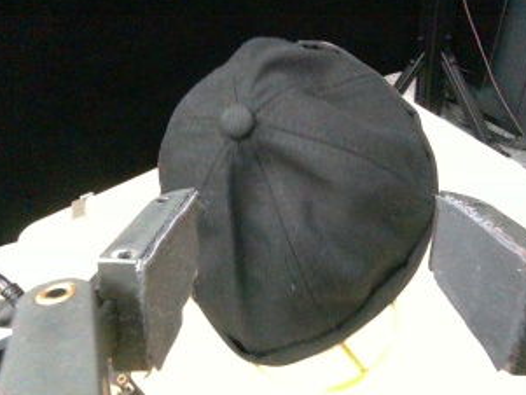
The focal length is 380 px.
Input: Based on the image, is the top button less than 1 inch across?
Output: Yes
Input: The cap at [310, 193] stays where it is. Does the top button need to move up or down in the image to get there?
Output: down
